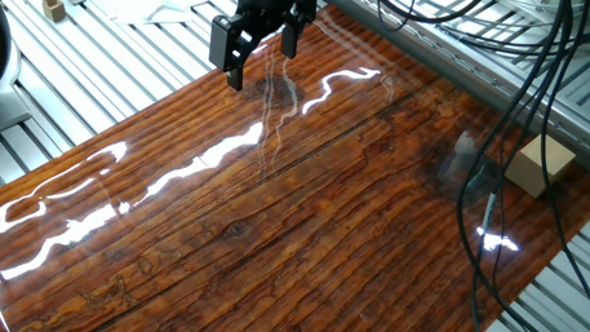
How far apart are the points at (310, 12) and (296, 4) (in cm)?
2.2
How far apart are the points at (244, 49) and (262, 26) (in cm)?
3.3
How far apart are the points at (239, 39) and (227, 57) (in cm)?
3.1
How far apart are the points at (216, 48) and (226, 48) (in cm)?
2.4
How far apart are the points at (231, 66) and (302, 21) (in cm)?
11.3
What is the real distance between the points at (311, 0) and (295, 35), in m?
0.047
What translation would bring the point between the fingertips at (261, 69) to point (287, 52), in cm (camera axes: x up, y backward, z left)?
2.4, -1.4, -3.3
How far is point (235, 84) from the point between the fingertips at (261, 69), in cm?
5.0
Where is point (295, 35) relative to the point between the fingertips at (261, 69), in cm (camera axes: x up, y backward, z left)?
3.8, 1.4, -4.1
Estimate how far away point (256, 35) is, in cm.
66.6
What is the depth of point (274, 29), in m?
0.691
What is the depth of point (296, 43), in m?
0.740
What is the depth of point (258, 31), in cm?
66.4
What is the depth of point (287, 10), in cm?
67.2
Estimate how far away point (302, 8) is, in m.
0.736
